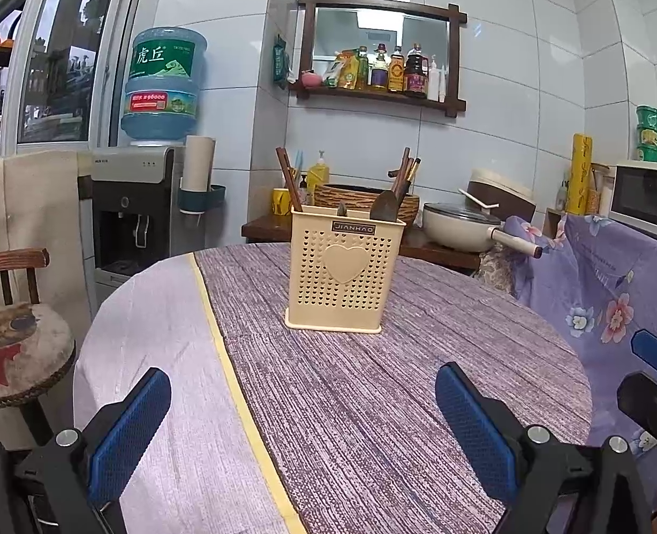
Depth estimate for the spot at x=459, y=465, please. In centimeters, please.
22.7 cm.

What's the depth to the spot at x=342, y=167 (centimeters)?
141.2 cm.

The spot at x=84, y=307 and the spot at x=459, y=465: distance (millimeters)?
1178 mm.

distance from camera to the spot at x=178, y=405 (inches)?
10.1 in.

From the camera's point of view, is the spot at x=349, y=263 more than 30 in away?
No.

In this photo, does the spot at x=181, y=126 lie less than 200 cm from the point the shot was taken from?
Yes.

